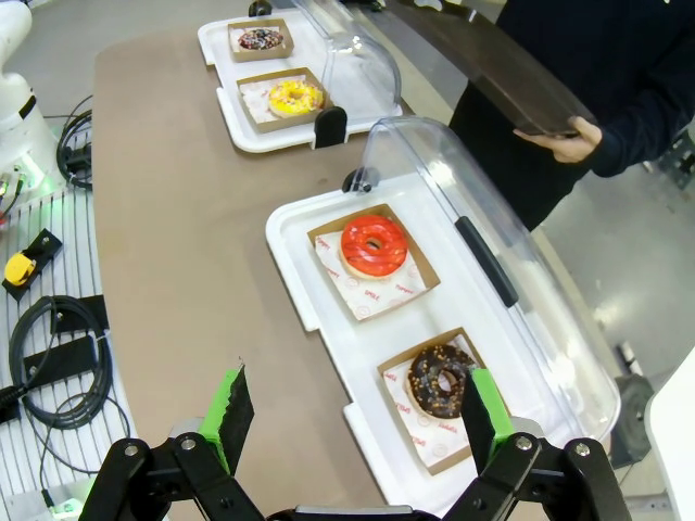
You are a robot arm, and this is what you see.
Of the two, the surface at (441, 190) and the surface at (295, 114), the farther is the surface at (295, 114).
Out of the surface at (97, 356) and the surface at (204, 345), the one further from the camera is the surface at (97, 356).
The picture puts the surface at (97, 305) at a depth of twenty-three inches.
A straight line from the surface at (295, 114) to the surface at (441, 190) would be fourteen inches long.
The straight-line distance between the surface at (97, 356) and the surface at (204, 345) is ten inches.
